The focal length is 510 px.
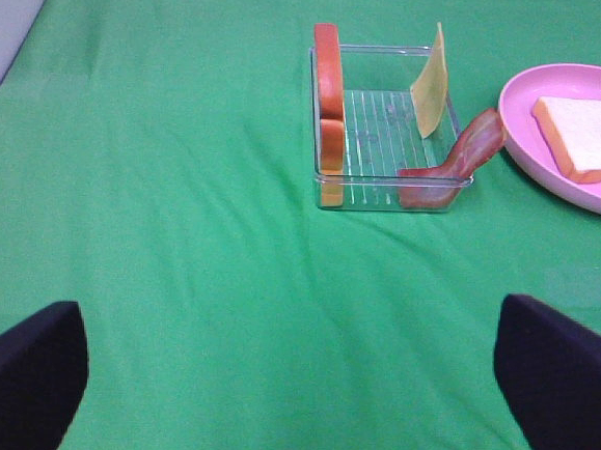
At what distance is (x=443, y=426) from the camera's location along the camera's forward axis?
1.152 ft

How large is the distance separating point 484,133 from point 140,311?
0.304m

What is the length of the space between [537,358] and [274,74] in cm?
51.6

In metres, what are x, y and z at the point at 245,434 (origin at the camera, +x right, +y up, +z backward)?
(-0.036, -0.135, -0.340)

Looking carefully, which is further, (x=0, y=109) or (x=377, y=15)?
(x=377, y=15)

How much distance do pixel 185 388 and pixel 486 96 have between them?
1.435 feet

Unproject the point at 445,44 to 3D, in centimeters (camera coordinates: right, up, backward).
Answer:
(18.0, 22.4, -63.0)

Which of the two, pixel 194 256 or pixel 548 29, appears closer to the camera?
pixel 194 256

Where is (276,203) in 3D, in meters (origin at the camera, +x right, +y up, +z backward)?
(-0.022, 0.019, -0.459)

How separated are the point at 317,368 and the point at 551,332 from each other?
282 millimetres

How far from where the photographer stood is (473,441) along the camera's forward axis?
1.138 feet

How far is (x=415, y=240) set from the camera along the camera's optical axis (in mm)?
443

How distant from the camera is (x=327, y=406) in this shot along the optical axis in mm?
354

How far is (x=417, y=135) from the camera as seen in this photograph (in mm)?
525

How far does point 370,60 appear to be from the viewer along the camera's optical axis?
58.4 cm

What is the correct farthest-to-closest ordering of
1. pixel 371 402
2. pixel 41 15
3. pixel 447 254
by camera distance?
pixel 41 15
pixel 447 254
pixel 371 402

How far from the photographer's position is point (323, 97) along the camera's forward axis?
379mm

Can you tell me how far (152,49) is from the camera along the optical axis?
59.1 centimetres

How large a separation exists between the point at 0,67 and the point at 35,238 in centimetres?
24.4

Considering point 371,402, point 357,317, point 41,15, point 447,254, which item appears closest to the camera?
point 371,402

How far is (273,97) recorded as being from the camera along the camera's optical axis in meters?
0.550

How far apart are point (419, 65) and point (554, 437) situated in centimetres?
52.3

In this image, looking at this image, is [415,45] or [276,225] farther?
[415,45]
